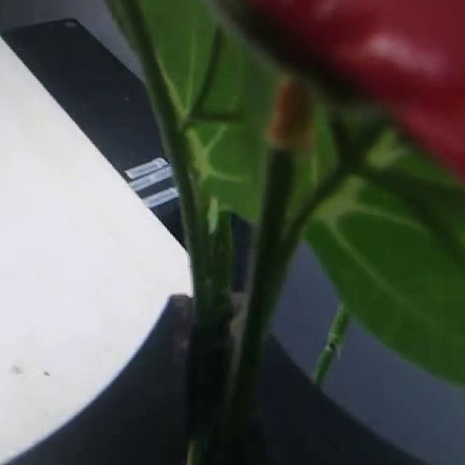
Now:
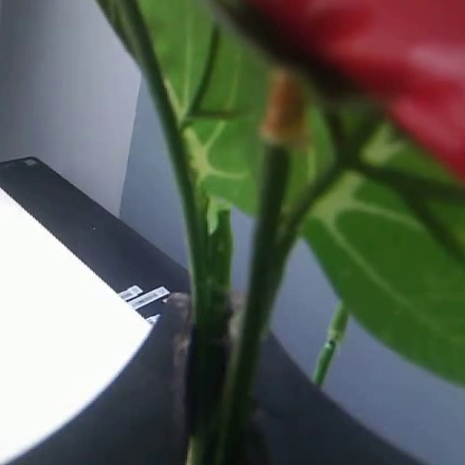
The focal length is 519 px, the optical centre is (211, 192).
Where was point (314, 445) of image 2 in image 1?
on the gripper
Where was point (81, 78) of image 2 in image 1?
out of view
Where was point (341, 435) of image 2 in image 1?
on the gripper
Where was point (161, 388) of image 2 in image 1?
on the gripper
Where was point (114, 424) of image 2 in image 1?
on the gripper
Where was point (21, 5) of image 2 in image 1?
out of view
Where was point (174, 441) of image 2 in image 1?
on the gripper
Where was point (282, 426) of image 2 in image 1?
on the gripper
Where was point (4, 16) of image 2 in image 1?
out of view
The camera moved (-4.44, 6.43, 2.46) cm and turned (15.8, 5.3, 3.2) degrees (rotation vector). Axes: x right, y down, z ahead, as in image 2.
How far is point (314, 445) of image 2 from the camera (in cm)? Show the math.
Same point in image 1: it moves with the camera, so can't triangulate
Depth by eye ≈ 6.3 cm
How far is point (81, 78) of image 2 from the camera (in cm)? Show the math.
Same point in image 1: out of view, so can't triangulate
Depth by eye ≈ 101.3 cm
